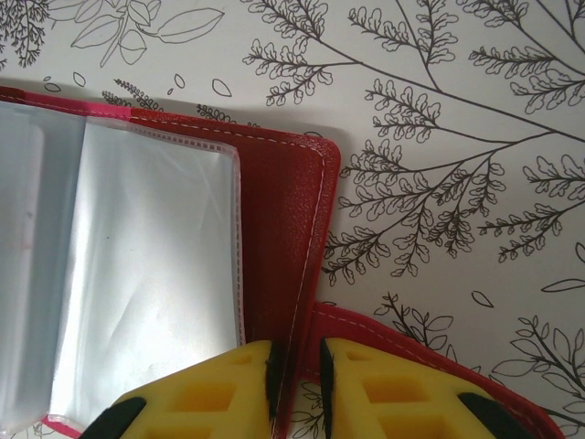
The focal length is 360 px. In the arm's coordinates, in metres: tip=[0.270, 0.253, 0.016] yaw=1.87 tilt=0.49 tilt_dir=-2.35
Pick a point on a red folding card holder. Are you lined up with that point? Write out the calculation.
Red folding card holder: pixel (289, 169)
Where the gripper would land: (301, 352)
Gap right in the image ≈ -0.002 m
Gap up in the image ≈ 0.048 m
Image right, in the arm's axes = (cos(yaw), sin(yaw)) = (cos(1.87), sin(1.87)) = (-0.295, 0.956)
Image up, in the arm's axes = (-sin(yaw), cos(yaw)) = (-0.956, -0.295)
Move = gap right × image right + gap up × image up = -0.002 × (-0.295, 0.956) + 0.048 × (-0.956, -0.295) = (-0.045, -0.016) m
Target = tip + move = (0.270, 0.253) + (-0.045, -0.016) = (0.225, 0.237) m
Distance to move = √((-0.045)² + (-0.016)²) = 0.048 m
Lined up (within 0.02 m)? 0.048 ≥ 0.02, so no
